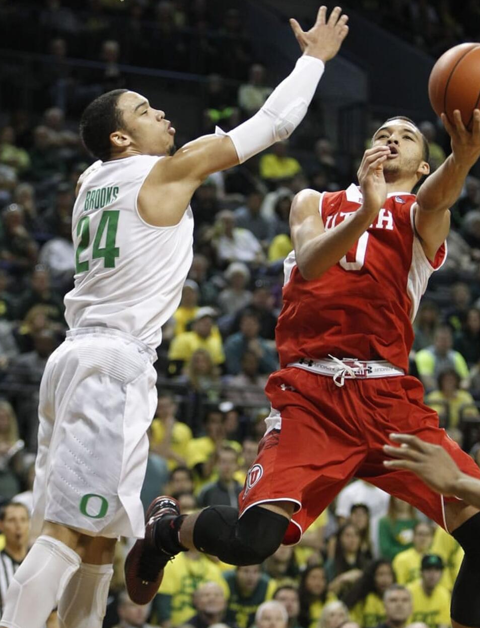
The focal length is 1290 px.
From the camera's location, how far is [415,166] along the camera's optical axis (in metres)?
5.71

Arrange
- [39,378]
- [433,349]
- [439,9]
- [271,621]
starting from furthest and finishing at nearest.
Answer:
[439,9] > [433,349] > [39,378] > [271,621]

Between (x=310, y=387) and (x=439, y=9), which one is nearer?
(x=310, y=387)

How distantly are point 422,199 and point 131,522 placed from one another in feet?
5.87

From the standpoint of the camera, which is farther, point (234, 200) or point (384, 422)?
point (234, 200)

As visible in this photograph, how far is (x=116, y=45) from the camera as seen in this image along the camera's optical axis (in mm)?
16780

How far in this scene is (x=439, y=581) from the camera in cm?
1026

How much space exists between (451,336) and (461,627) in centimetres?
881

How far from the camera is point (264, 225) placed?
50.4 feet

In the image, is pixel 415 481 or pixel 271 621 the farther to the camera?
pixel 271 621

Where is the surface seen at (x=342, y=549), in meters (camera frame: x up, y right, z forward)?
(-1.91, 0.84, 10.48)

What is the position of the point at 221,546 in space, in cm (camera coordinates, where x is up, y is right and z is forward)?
(-94, -7, 523)

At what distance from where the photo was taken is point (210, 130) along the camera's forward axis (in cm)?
1652

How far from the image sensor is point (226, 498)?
1034cm

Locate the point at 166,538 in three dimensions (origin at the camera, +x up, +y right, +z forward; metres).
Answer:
(-0.98, -0.32, 5.63)

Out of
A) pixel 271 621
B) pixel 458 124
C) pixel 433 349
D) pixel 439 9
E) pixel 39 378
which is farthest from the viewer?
pixel 439 9

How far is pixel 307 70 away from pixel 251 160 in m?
11.3

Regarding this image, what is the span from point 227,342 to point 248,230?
288 centimetres

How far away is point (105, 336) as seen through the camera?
503cm

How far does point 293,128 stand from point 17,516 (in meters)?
3.78

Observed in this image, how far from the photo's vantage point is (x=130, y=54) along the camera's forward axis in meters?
17.2

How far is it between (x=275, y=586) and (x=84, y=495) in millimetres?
5483

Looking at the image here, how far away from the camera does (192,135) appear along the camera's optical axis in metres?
17.2
